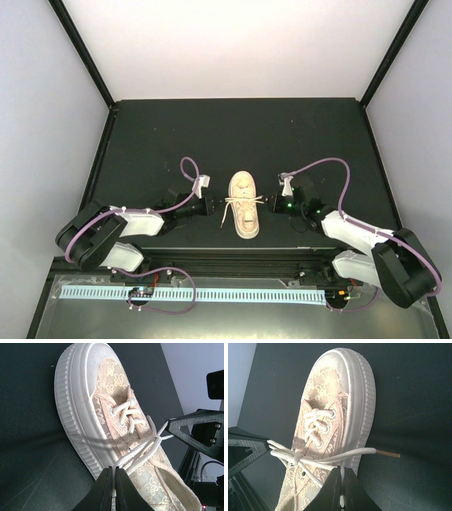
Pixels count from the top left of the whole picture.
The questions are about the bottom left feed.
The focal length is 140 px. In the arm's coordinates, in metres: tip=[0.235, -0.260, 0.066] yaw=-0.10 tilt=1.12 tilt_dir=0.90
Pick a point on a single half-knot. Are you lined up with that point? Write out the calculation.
Single half-knot: at (156, 437)
Going straight down, the gripper lands at: (66, 478)
Gap right in the picture ≈ 0.053 m
Gap up in the picture ≈ 0.040 m
Picture right, in the arm's axes = (cos(yaw), sin(yaw)) = (cos(-0.10), sin(-0.10)) = (0.995, -0.100)
Picture up, in the arm's axes = (-sin(yaw), cos(yaw)) = (0.100, 0.995)
Move = gap right × picture right + gap up × picture up = 0.053 × (0.995, -0.100) + 0.040 × (0.100, 0.995) = (0.057, 0.035) m
New position = tip + move = (0.235, -0.260) + (0.057, 0.035) = (0.292, -0.225) m
Distance to move = √(0.057² + 0.035²) = 0.067 m
Lined up (within 0.02 m)? 0.067 ≥ 0.02, so no
